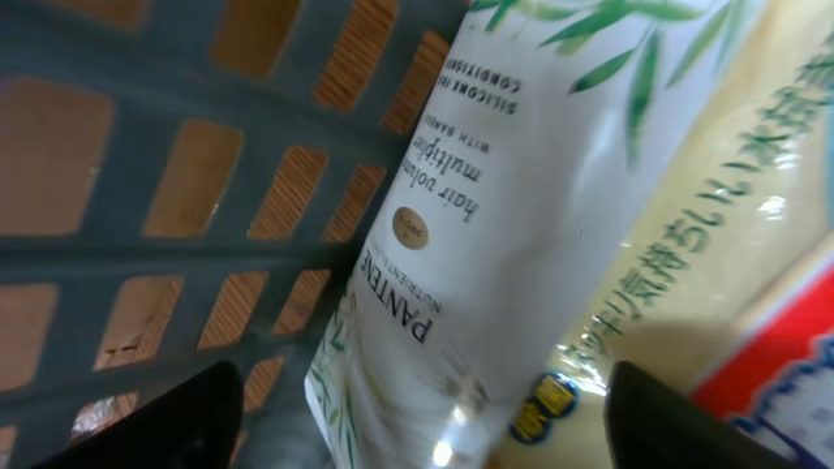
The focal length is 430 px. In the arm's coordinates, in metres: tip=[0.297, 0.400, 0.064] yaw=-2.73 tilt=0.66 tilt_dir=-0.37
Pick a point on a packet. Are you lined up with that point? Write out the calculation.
Packet: at (577, 80)
Where the gripper would land if lowered vertically: (413, 385)
Offset right in the picture ≈ 0.035 m
Offset up in the picture ≈ 0.060 m
Picture right, in the arm's axes = (cos(yaw), sin(yaw)) = (cos(-2.73), sin(-2.73)) = (-0.916, -0.400)
Picture up, in the arm's axes = (-sin(yaw), cos(yaw)) = (0.400, -0.916)
Move = offset right × picture right + offset up × picture up = 0.035 × (-0.916, -0.400) + 0.060 × (0.400, -0.916) = (-0.008, -0.069) m
New position = tip + move = (0.297, 0.400) + (-0.008, -0.069) = (0.289, 0.331) m
Length of the move = √((-0.008)² + (-0.069)²) = 0.069 m
Lined up (within 0.02 m)? 0.069 ≥ 0.02, so no
